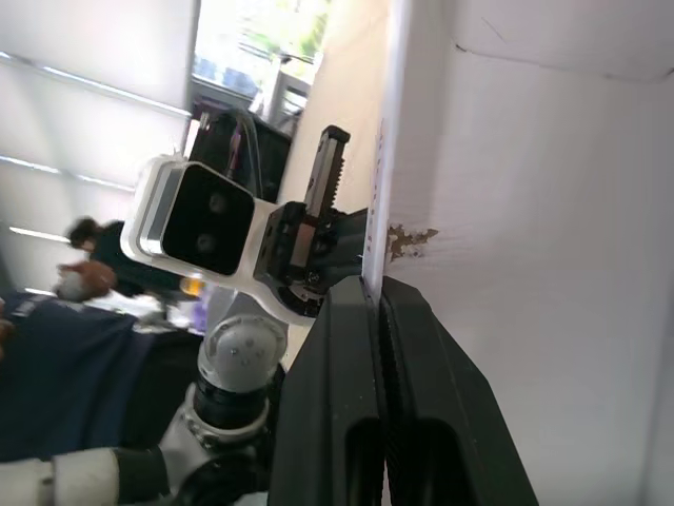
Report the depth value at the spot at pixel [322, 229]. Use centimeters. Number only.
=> 19
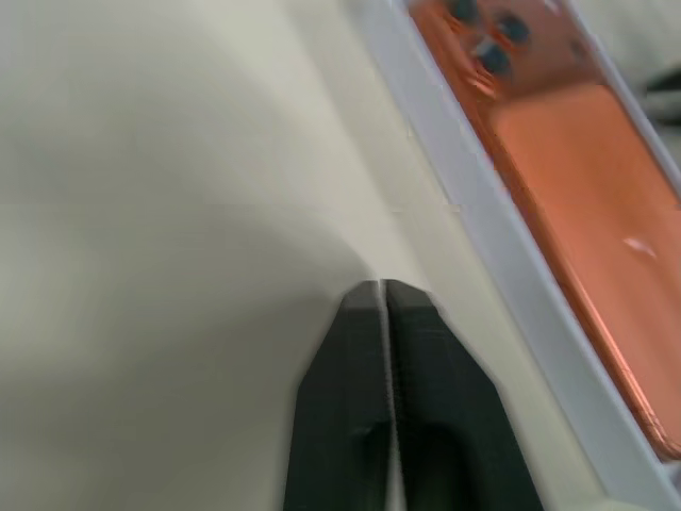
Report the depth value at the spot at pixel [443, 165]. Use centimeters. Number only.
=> 13
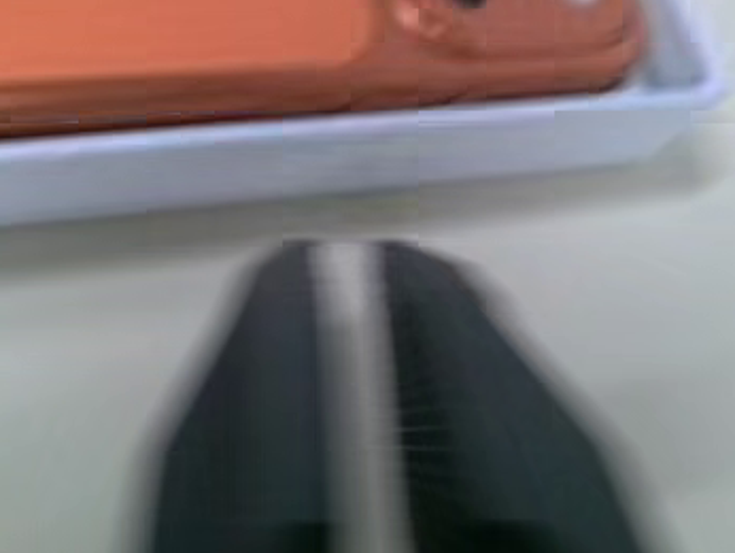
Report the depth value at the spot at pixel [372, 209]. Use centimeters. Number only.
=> 13
